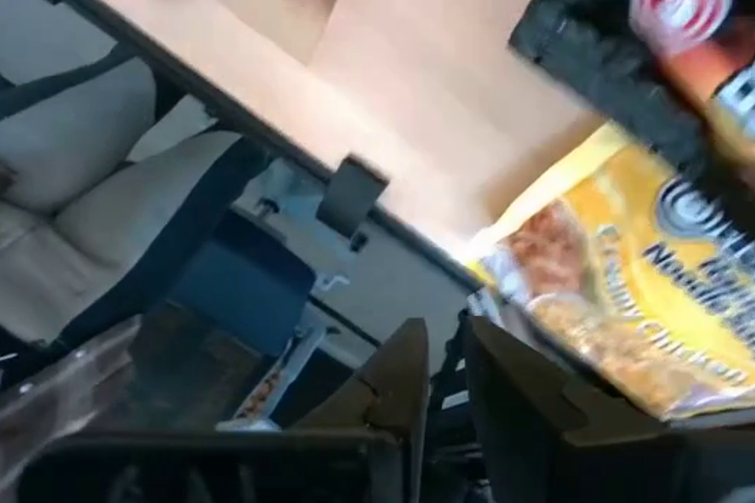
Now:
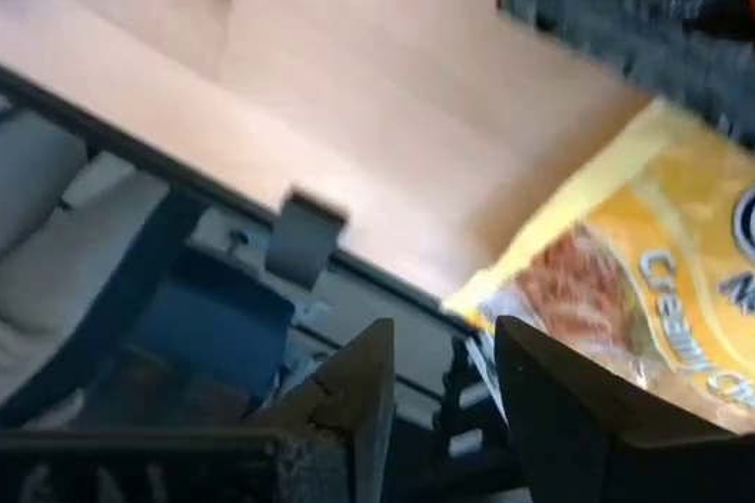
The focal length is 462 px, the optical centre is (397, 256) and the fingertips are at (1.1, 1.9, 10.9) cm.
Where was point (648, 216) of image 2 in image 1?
[602, 198]
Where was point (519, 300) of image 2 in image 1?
[508, 256]
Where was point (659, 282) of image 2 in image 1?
[608, 247]
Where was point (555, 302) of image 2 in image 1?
[534, 258]
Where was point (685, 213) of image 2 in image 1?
[626, 197]
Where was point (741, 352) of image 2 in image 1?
[659, 305]
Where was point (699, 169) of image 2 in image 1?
[636, 168]
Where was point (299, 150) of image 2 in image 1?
[358, 123]
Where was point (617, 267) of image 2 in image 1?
[579, 234]
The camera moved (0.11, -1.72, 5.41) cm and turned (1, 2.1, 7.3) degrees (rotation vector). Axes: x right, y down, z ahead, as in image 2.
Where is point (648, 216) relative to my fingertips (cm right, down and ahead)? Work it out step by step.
In image 1: (602, 198)
Lens distortion: small
Corrected for the turn = (602, 198) rotated by (-1, -2.1, -7.3) degrees = (573, 183)
Parallax in x = 573 - 648 = -75 px
Pixels from centre = 573 - 397 = 176 px
Depth = (focal length * move right - pixels from centre * move ahead) / parallax = (462 * 0.11 - 176 * 5.41) / (-75) = (50.82 - 952.16) / (-75) = -901.34 / (-75) = 12.0 cm
Right of the camera = (x - centre x) * depth / focal length = (648 - 397) * 12.0 / 462 = 6.5 cm
Down from the camera = (y - centre y) * depth / focal length = (216 - 256) * 12.0 / 462 = -1.0 cm
Offset = (right, down, depth) - fingertips = (6.5, -1.0, 12.0) - (1.1, 1.9, 10.9) = (5.4, -2.9, 1.1) cm
Between the fingers? no
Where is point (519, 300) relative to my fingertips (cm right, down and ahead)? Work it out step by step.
In image 1: (508, 256)
Lens distortion: small
Corrected for the turn = (508, 256) rotated by (-1, -2.1, -7.3) degrees = (490, 251)
Parallax in y = 251 - 300 = -49 px
Pixels from centre = 251 - 256 = -5 px
Depth = (focal length * move down - pixels from centre * move ahead) / parallax = (462 * (-1.72) - (-5) * 5.41) / (-49) = (-794.64 - (-27.05)) / (-49) = -767.59 / (-49) = 15.7 cm
Right of the camera = (x - centre x) * depth / focal length = (519 - 397) * 15.7 / 462 = 4.1 cm
Down from the camera = (y - centre y) * depth / focal length = (300 - 256) * 15.7 / 462 = 1.5 cm
Offset = (right, down, depth) - fingertips = (4.1, 1.5, 15.7) - (1.1, 1.9, 10.9) = (3.0, -0.4, 4.8) cm
Between the fingers? no
